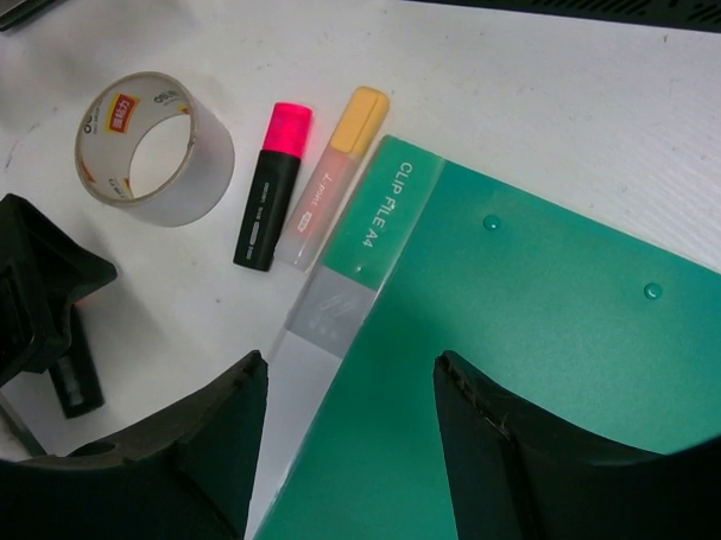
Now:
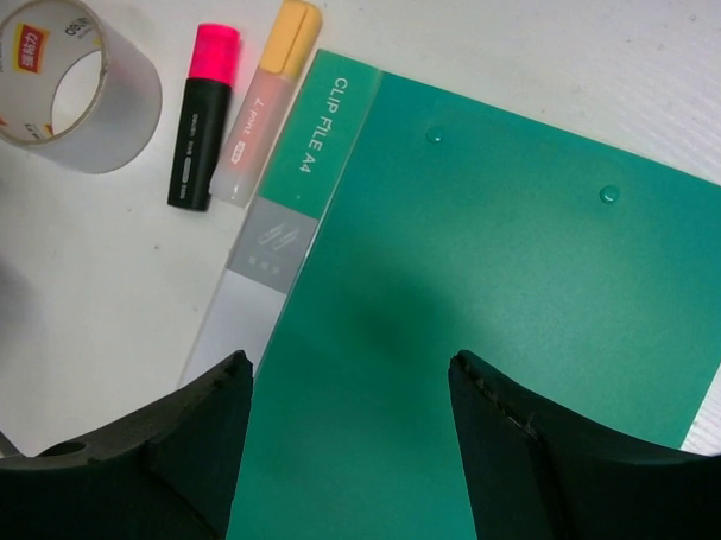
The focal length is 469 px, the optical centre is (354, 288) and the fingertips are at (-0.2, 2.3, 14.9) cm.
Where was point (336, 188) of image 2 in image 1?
[395, 263]
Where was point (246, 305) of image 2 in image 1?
[304, 366]
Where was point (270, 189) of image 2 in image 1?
[332, 258]
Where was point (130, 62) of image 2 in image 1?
[212, 133]
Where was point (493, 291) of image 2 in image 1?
[538, 372]
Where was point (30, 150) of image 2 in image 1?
[115, 206]
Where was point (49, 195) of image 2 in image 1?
[124, 244]
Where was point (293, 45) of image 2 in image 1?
[363, 128]
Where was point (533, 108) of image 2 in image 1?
[582, 203]
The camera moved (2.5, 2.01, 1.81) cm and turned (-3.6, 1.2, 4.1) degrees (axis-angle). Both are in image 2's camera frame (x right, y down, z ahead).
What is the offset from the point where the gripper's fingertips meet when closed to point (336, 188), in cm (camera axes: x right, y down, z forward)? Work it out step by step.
Match in image 1: (395, 263)
Lens distortion: small
Without the rotation = (395, 263) rotated by (3.6, -1.2, -4.1) degrees = (382, 231)
Parallax in x = 382 - 336 = 46 px
Pixels from centre = 382 - 354 = 28 px
Depth = (focal length * move right - pixels from centre * move ahead) / parallax = (469 * 2.5 - 28 * 1.81) / 46 = (1172.5 - 50.68) / 46 = 1121.82 / 46 = 24.4 cm
Right of the camera = (x - centre x) * depth / focal length = (336 - 354) * 24.4 / 469 = -0.9 cm
Down from the camera = (y - centre y) * depth / focal length = (188 - 288) * 24.4 / 469 = -5.2 cm
Offset = (right, down, depth) - fingertips = (-0.9, -5.2, 24.4) - (-0.2, 2.3, 14.9) = (-0.7, -7.5, 9.5) cm
Between the fingers? no
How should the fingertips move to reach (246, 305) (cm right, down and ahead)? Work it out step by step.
Match in image 1: (304, 366)
Lens distortion: small
Without the rotation = (304, 366) rotated by (3.6, -1.2, -4.1) degrees = (299, 340)
Parallax in x = 299 - 246 = 53 px
Pixels from centre = 299 - 354 = -55 px
Depth = (focal length * move right - pixels from centre * move ahead) / parallax = (469 * 2.5 - (-55) * 1.81) / 53 = (1172.5 - (-99.55)) / 53 = 1272.05 / 53 = 24.0 cm
Right of the camera = (x - centre x) * depth / focal length = (246 - 354) * 24.0 / 469 = -5.5 cm
Down from the camera = (y - centre y) * depth / focal length = (305 - 288) * 24.0 / 469 = 0.9 cm
Offset = (right, down, depth) - fingertips = (-5.5, 0.9, 24.0) - (-0.2, 2.3, 14.9) = (-5.3, -1.4, 9.1) cm
Between the fingers? no
